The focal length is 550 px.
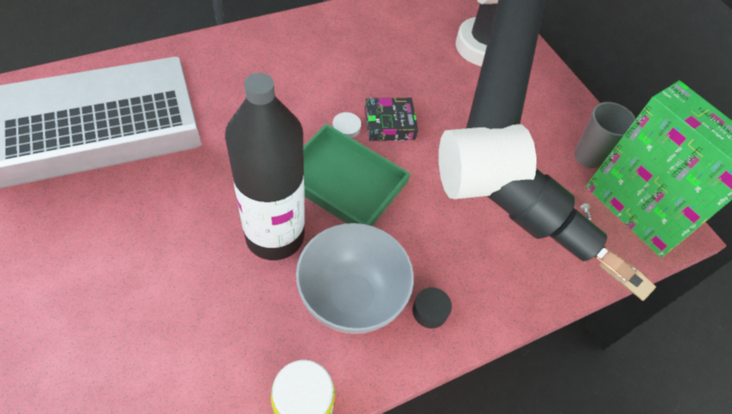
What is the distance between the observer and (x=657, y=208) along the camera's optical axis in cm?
81.8

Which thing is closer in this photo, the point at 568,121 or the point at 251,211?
the point at 251,211

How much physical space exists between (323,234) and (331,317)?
0.11 m

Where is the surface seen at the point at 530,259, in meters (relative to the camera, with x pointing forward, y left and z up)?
(0.835, -0.250, -0.079)

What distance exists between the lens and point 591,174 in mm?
935

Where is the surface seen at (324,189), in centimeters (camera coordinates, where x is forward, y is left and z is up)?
(86.7, 6.5, 2.8)

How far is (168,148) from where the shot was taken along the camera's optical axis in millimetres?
834

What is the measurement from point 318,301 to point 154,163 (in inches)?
13.93

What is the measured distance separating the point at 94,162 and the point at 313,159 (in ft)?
1.06

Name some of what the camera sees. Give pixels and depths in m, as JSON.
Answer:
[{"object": "bottle", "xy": [268, 171], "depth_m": 0.613}, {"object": "tray", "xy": [350, 177], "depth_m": 0.884}, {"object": "cap", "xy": [347, 124], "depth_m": 0.930}, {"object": "box", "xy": [669, 169], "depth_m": 0.770}]

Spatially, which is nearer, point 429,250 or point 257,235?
point 257,235

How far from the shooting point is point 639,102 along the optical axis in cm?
107.7

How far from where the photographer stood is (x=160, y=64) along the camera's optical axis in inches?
38.10

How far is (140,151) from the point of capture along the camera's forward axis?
78.9cm

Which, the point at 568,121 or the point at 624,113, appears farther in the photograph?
the point at 568,121

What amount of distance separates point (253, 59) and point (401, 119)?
307mm

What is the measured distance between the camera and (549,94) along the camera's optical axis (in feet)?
3.38

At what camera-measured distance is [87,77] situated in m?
0.94
